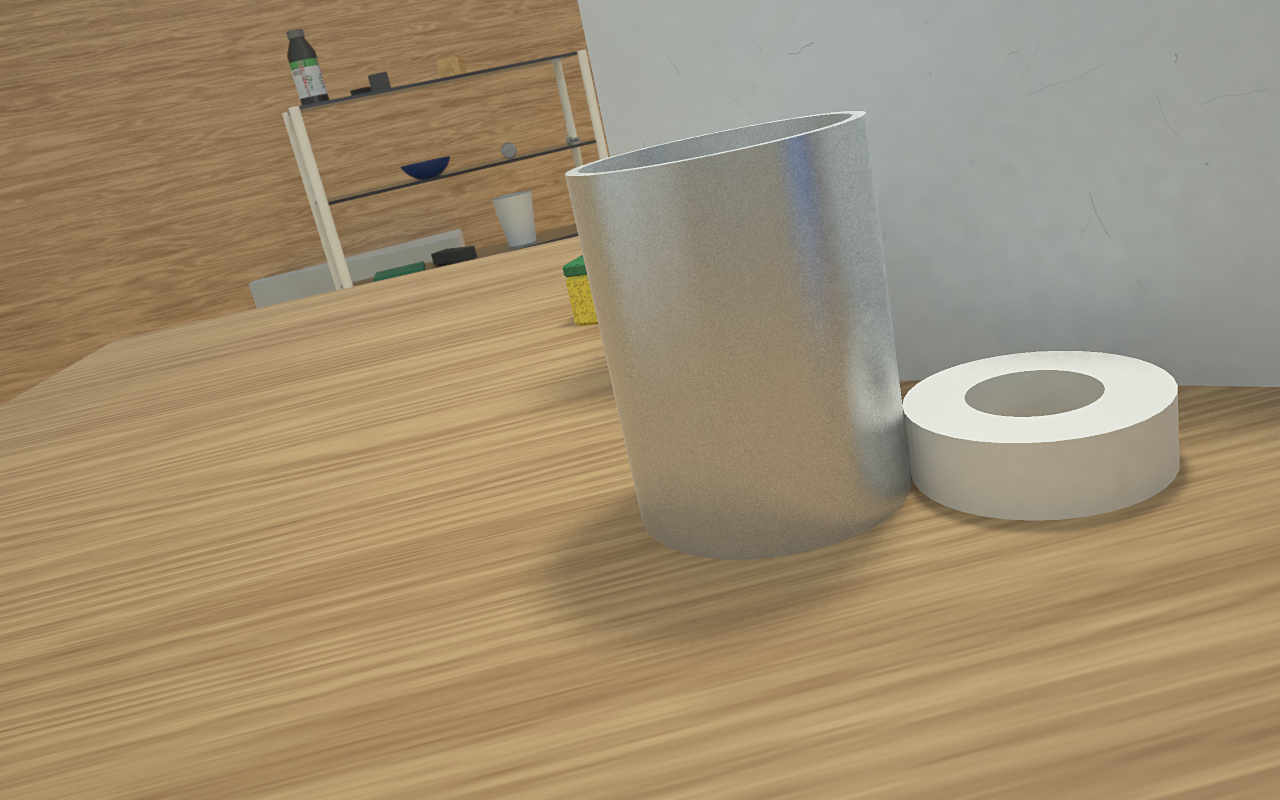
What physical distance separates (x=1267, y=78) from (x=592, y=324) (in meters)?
0.311

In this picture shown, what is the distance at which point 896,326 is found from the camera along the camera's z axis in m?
0.311

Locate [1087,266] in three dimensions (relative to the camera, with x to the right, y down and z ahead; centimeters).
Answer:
(12.7, -3.8, 27.0)

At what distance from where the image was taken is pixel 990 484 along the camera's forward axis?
216 mm

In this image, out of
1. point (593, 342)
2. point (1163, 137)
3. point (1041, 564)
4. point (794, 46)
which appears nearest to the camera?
point (1041, 564)

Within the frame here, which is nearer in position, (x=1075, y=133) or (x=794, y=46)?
(x=1075, y=133)

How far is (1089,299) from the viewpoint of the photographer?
273 millimetres

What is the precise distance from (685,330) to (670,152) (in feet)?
0.237

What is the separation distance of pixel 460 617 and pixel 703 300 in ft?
0.309

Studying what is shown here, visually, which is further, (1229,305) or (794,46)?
(794,46)

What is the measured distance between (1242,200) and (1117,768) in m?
0.168

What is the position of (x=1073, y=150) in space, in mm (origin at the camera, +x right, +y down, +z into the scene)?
(119, -68, 261)

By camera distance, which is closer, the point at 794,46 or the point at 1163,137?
the point at 1163,137

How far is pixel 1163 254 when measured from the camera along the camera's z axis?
258 millimetres

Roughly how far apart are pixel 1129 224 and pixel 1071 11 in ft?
0.192

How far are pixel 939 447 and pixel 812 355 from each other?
0.137ft

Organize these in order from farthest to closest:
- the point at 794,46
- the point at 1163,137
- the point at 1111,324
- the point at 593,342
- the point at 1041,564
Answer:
the point at 593,342 → the point at 794,46 → the point at 1111,324 → the point at 1163,137 → the point at 1041,564

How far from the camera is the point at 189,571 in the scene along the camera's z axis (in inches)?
11.25

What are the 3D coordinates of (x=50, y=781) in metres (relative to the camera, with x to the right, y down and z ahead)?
(-0.121, 0.078, 0.196)

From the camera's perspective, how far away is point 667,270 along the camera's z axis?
204 millimetres

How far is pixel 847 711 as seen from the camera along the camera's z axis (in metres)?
0.166

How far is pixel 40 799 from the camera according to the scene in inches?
7.49

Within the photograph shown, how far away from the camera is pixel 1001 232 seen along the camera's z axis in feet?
0.920
